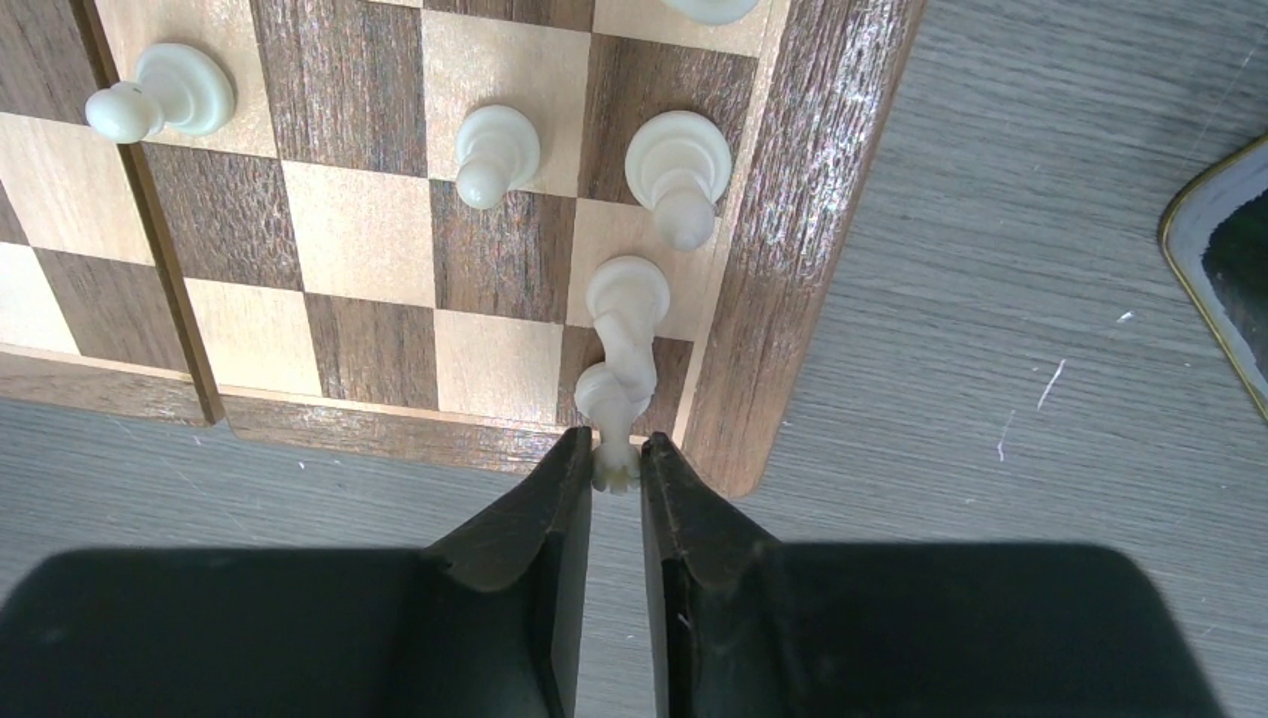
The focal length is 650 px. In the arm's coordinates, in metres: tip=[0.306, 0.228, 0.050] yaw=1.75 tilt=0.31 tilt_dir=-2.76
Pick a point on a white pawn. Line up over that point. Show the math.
White pawn: pixel (178, 97)
Going straight down, the gripper lands at: (613, 445)
Gap right in the image ≈ -0.076 m
Gap up in the image ≈ 0.075 m
Image right, in the arm's axes = (cos(yaw), sin(yaw)) = (cos(1.75), sin(1.75)) = (-0.178, 0.984)
Image up, in the arm's axes = (-sin(yaw), cos(yaw)) = (-0.984, -0.178)
Move = gap right × image right + gap up × image up = -0.076 × (-0.178, 0.984) + 0.075 × (-0.984, -0.178) = (-0.060, -0.088) m
New position = tip + move = (0.306, 0.228) + (-0.060, -0.088) = (0.246, 0.140) m
Distance to move = √((-0.060)² + (-0.088)²) = 0.107 m
Lined up before the move (within 0.02 m)? 0.107 ≥ 0.02, so no
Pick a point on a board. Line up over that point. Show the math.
Board: pixel (398, 337)
Going straight down, the gripper lands at: (613, 445)
Gap right in the image ≈ -0.051 m
Gap up in the image ≈ 0.019 m
Image right, in the arm's axes = (cos(yaw), sin(yaw)) = (cos(1.75), sin(1.75)) = (-0.178, 0.984)
Image up, in the arm's axes = (-sin(yaw), cos(yaw)) = (-0.984, -0.178)
Move = gap right × image right + gap up × image up = -0.051 × (-0.178, 0.984) + 0.019 × (-0.984, -0.178) = (-0.010, -0.054) m
New position = tip + move = (0.306, 0.228) + (-0.010, -0.054) = (0.296, 0.174) m
Distance to move = √((-0.010)² + (-0.054)²) = 0.055 m
Lined up before the move (within 0.02 m)? 0.055 ≥ 0.02, so no
